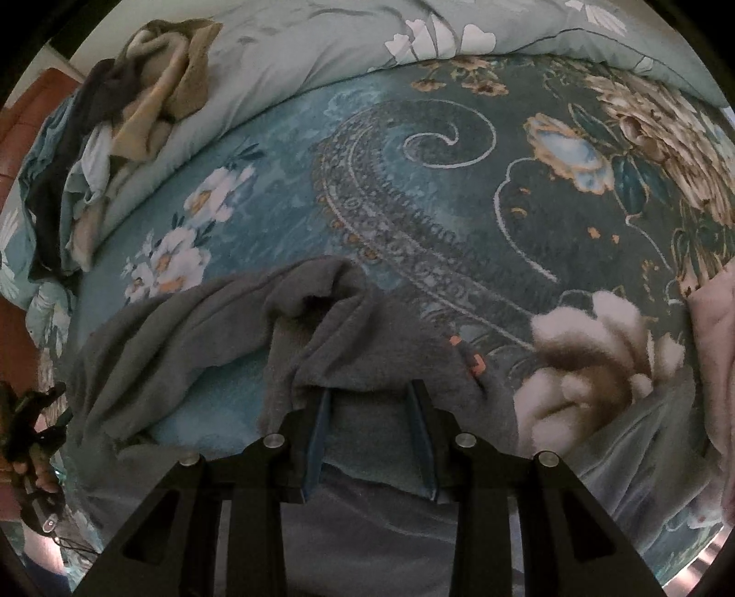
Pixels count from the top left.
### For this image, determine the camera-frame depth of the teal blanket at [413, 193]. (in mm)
Around 174mm

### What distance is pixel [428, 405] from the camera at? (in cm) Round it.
Around 10cm

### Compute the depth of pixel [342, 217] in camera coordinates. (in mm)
Around 185mm

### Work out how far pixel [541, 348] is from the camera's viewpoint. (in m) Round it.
Around 0.14m

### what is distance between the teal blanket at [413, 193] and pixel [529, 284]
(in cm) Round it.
Around 9cm

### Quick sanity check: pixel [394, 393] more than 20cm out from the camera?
Nope

